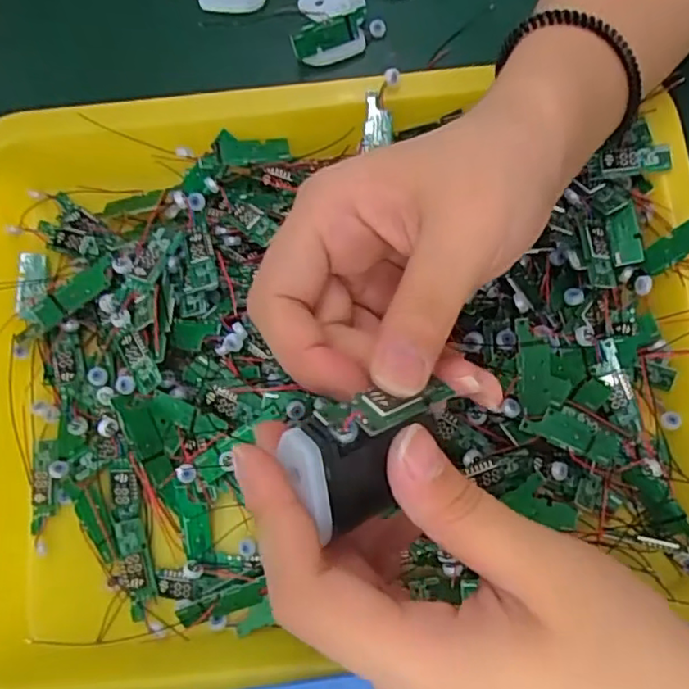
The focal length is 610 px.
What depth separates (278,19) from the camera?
1.092 feet

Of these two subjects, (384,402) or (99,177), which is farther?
(99,177)

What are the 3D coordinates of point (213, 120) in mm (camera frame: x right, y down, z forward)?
(-60, -103, 291)

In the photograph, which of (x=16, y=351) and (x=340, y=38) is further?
(x=340, y=38)

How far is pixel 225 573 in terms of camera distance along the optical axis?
258 millimetres

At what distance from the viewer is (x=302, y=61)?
1.070 ft

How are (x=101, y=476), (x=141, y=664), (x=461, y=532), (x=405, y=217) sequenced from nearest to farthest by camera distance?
(x=461, y=532), (x=405, y=217), (x=141, y=664), (x=101, y=476)

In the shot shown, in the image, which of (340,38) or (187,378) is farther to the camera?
(340,38)

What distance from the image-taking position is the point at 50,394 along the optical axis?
0.930 feet

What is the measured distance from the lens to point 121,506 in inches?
10.44

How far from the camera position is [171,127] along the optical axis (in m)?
0.291

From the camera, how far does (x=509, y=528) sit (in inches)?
5.84

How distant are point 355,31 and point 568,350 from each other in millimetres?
200

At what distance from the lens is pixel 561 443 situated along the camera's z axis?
242 mm

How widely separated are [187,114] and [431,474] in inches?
8.64

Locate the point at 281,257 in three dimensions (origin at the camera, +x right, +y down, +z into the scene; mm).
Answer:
(-17, -24, 172)

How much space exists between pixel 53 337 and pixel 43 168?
3.27 inches

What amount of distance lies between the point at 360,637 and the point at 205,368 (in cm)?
16.2

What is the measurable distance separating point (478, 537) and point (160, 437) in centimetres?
16.5

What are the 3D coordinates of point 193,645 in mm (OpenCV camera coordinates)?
(-62, 124, 246)

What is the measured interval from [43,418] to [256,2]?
0.793 feet

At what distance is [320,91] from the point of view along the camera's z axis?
0.951ft

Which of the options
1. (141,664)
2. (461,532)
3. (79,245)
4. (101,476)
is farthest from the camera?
(79,245)
